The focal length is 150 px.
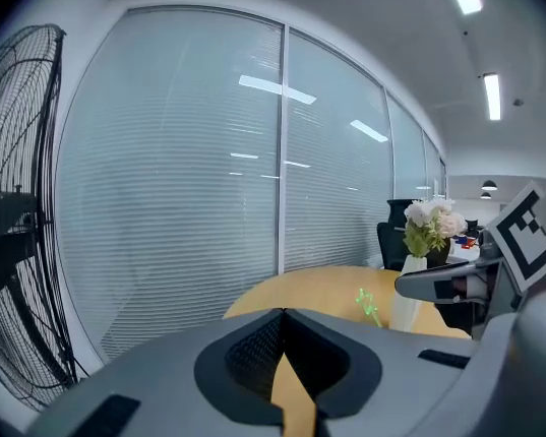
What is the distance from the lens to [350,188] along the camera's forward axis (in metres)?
0.926

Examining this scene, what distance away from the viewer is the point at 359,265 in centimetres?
101.7

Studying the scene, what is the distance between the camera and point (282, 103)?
0.721 metres

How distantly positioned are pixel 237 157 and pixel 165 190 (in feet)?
1.092

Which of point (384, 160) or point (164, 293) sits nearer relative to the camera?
point (164, 293)

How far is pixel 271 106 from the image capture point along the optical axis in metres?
0.706

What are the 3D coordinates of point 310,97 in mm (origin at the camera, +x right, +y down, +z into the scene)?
(208, -736, 783)

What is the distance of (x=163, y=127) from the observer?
1.760 ft

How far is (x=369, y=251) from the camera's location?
1058 millimetres

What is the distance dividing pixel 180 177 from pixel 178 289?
0.473 meters

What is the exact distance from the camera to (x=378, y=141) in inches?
41.28

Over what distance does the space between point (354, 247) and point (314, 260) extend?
36.1 centimetres

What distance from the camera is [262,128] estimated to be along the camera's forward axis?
69.8cm

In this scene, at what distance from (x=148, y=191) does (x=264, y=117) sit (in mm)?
616

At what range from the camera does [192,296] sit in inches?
23.74

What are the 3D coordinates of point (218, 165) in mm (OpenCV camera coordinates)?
(-236, -230, 635)

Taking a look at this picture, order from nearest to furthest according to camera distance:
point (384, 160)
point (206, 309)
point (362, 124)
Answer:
point (206, 309) < point (362, 124) < point (384, 160)

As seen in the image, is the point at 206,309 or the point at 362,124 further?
the point at 362,124

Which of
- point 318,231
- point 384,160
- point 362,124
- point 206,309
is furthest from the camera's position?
point 384,160

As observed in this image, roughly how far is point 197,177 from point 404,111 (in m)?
2.303

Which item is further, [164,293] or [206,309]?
[206,309]

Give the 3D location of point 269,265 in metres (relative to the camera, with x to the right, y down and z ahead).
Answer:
(-0.017, 0.236, 0.741)

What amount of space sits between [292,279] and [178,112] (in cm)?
90.1
